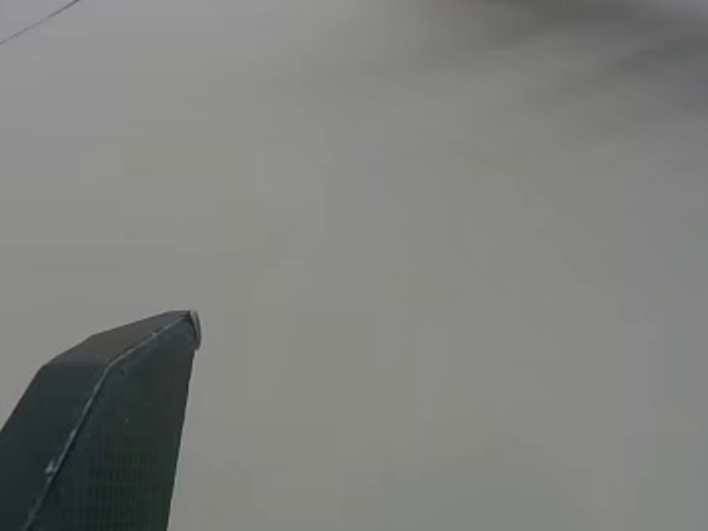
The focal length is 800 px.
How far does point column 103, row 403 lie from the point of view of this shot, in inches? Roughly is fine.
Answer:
3
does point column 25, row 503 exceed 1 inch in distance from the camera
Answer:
yes
